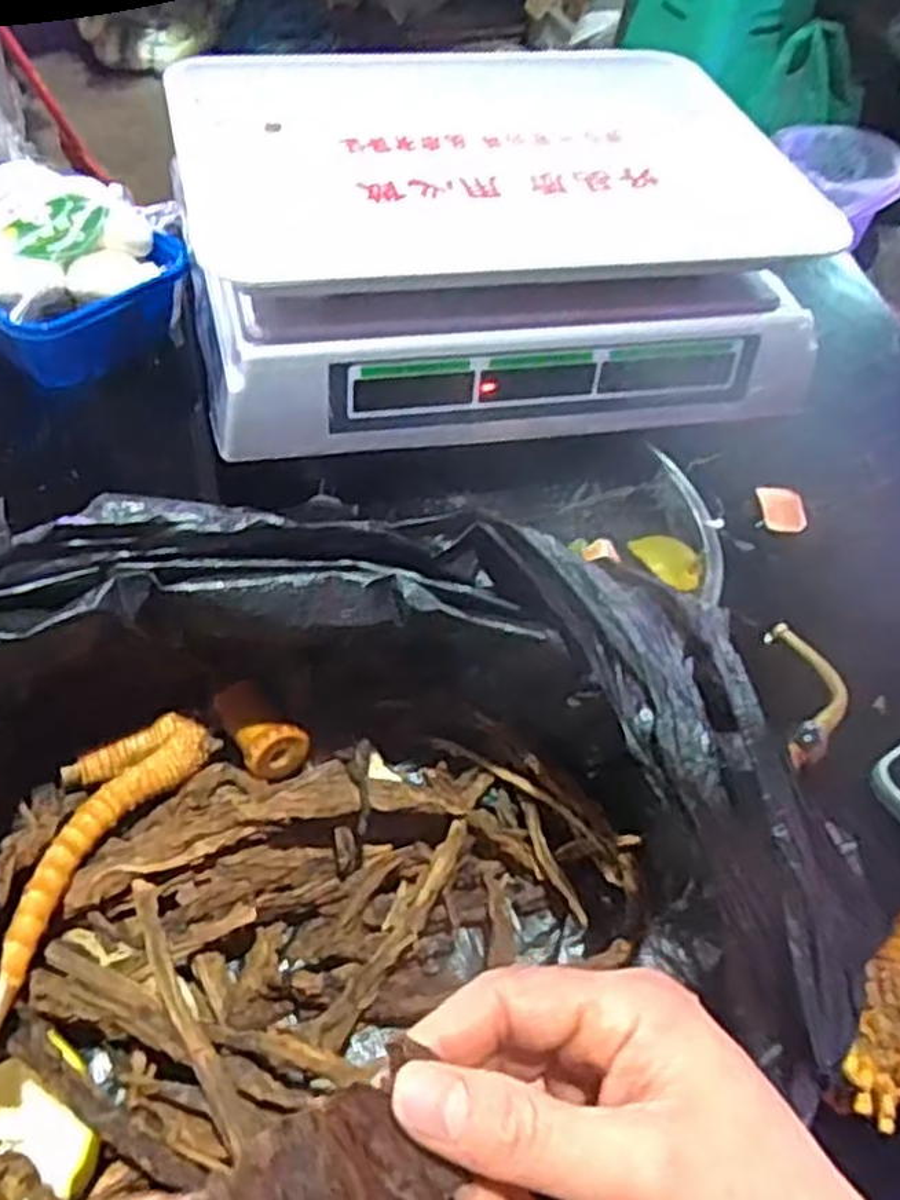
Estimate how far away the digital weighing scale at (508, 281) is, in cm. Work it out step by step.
Opposite edges: (193, 277), (850, 225)
True span ≈ 39.4 cm
Span in pixels = √((850 - 193)² + (277 - 225)²) = 659 px
Focal length ≈ 930 px
Depth = focal length × true span / span in pixels = 930 × 39.4 / 659 = 55.6 cm
